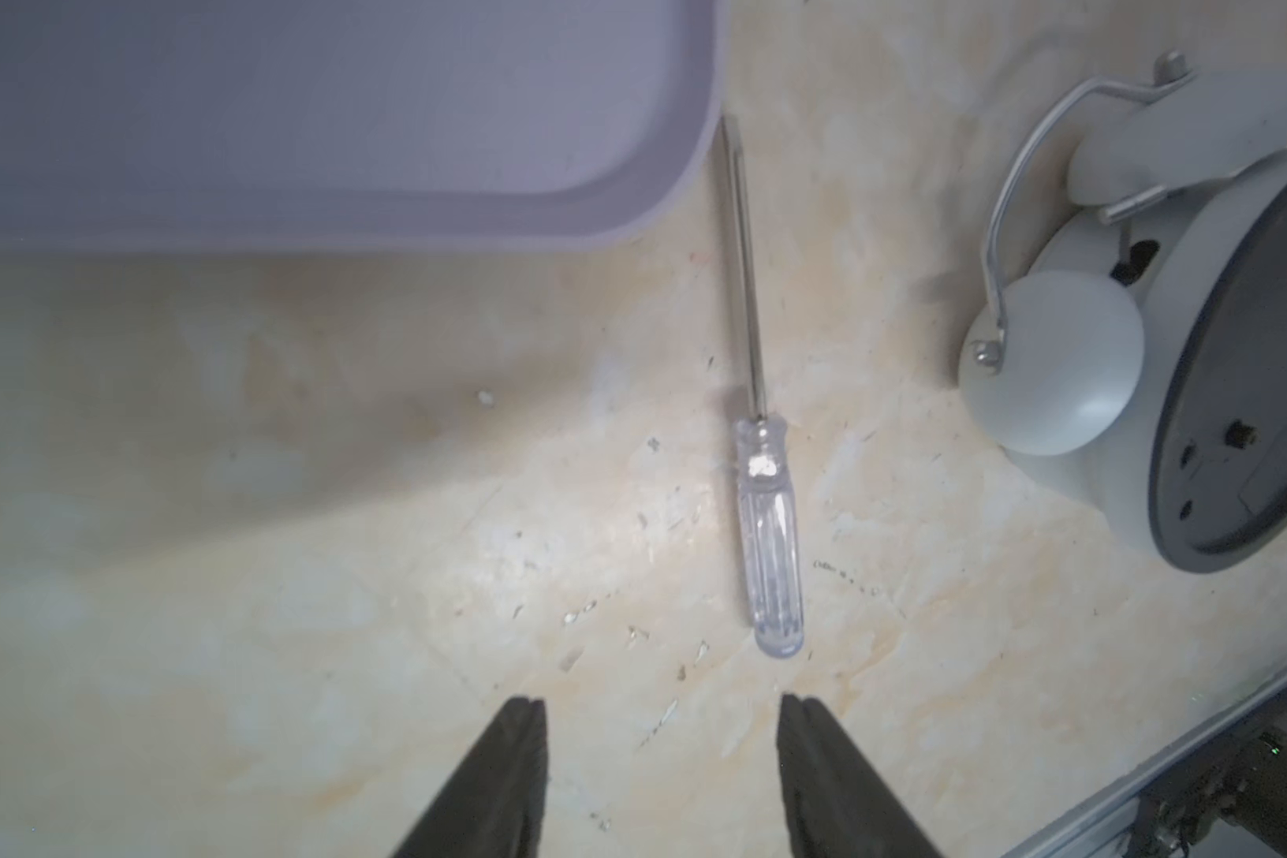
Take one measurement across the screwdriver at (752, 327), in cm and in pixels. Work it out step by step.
Physical size ≈ 14.9 cm
Edges: (738, 124), (777, 657)
Size in the image = √((777 − 738)² + (657 − 124)²) = 534 px
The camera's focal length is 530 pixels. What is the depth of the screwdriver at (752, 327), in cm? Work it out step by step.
Distance = focal length × physical size ÷ size in the image = 530 × 14.9 ÷ 534 = 14.8 cm
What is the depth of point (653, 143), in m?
0.117
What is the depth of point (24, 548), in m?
0.097
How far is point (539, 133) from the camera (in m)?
0.107
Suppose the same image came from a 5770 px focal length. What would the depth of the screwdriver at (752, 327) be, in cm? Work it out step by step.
Distance = focal length × physical size ÷ size in the image = 5770 × 14.9 ÷ 534 = 161.0 cm
